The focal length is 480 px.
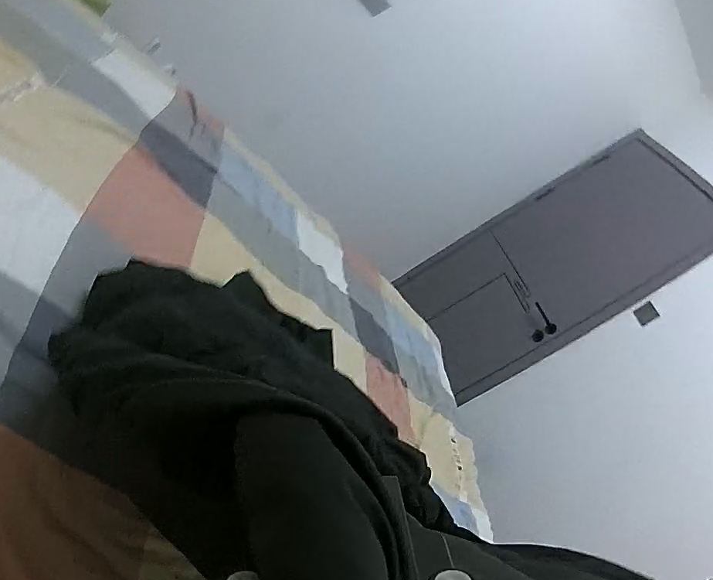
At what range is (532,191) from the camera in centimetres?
242.2

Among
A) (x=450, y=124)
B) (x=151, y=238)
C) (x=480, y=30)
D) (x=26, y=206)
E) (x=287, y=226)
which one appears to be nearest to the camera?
(x=26, y=206)

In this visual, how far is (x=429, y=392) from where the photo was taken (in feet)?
4.079

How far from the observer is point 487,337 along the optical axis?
2066mm

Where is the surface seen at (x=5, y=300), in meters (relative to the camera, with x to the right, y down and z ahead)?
(-0.342, -0.004, 0.375)

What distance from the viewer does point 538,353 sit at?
185.0 centimetres

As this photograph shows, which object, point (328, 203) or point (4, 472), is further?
point (328, 203)

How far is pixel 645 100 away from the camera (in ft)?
6.849

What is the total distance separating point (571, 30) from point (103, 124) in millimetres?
2068

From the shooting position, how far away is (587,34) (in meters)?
1.857

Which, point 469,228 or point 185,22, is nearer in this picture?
point 185,22

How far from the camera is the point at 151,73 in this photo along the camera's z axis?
3.072ft

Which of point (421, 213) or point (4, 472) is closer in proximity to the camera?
point (4, 472)

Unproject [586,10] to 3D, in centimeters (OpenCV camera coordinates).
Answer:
(106.7, -136.6, 177.8)

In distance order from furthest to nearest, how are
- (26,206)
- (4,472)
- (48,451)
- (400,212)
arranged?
(400,212), (26,206), (48,451), (4,472)

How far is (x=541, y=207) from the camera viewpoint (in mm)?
2318

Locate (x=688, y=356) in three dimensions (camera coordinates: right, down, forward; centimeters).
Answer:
(121.7, 19.3, 142.4)

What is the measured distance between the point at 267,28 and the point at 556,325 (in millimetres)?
1714

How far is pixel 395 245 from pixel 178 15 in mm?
1588

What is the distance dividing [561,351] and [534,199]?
94.9 cm

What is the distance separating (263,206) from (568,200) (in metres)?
1.770

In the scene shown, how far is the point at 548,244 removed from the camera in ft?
7.066

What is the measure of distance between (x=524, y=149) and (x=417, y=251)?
804mm
